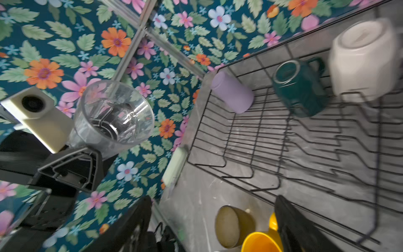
To line up with the lilac tumbler at (232, 93), the gripper must shift right.
